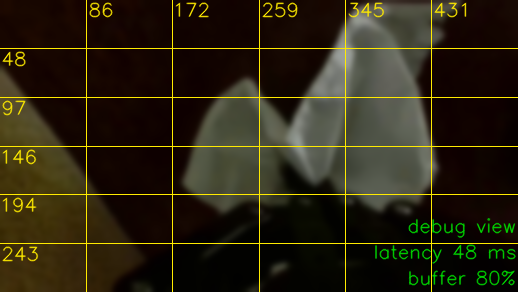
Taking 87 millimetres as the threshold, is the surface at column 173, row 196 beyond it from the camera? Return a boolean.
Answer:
true
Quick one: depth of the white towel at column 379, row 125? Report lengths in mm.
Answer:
156 millimetres
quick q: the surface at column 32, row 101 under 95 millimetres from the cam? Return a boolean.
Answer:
false
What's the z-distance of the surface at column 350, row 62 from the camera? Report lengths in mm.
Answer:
149 millimetres
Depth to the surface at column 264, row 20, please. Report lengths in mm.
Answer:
145 millimetres
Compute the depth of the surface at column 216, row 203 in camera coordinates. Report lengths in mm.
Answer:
156 millimetres
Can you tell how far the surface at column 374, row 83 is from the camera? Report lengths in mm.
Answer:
153 millimetres
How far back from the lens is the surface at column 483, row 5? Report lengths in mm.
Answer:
171 millimetres
